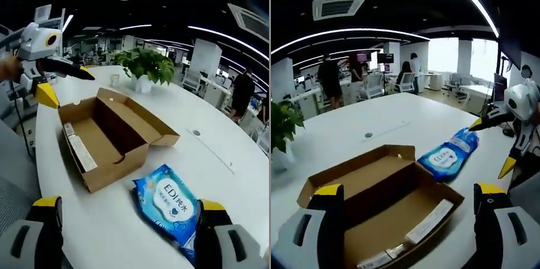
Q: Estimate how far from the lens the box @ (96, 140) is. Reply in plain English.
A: The picture puts the box @ (96, 140) at a depth of 36.4 cm.
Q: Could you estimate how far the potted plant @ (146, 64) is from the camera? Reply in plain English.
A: In camera coordinates, the potted plant @ (146, 64) has a depth of 58.5 cm.
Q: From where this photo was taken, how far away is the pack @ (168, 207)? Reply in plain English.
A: From the lens, the pack @ (168, 207) is about 20.3 cm away.
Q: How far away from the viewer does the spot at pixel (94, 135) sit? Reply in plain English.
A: The depth at the spot at pixel (94, 135) is 37.8 cm.
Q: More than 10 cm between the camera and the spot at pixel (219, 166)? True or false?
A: true
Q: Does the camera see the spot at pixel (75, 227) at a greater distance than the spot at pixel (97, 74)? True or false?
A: false
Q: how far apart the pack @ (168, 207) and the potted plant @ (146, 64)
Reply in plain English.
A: The estimated distance from the potted plant @ (146, 64) to the pack @ (168, 207) is 66.5 cm.
